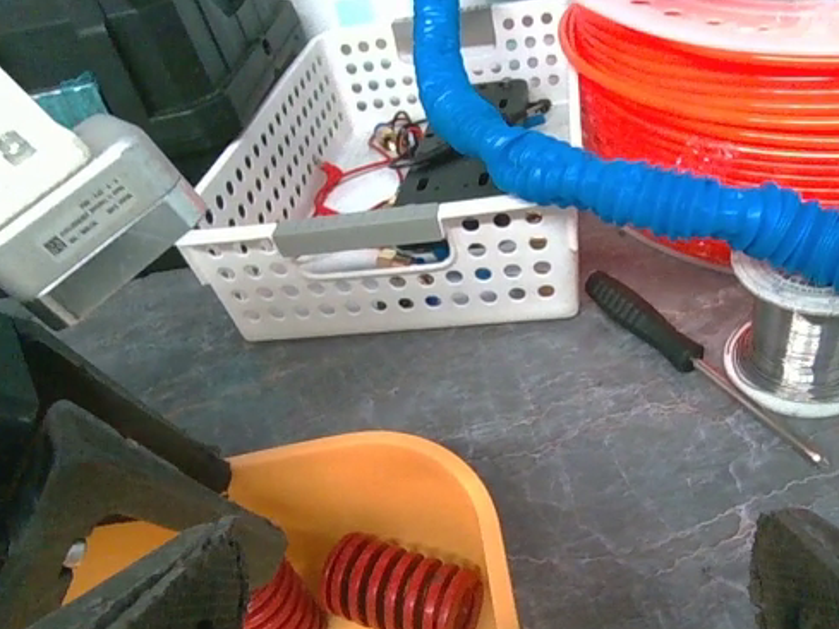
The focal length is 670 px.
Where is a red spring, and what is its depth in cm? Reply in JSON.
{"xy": [422, 600], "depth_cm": 22.0}
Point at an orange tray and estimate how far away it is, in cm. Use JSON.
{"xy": [397, 487], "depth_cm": 22.9}
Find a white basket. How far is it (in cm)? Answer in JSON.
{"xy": [510, 266], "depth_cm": 32.5}
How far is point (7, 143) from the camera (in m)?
0.13
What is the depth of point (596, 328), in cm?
33.8
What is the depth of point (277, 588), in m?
0.21
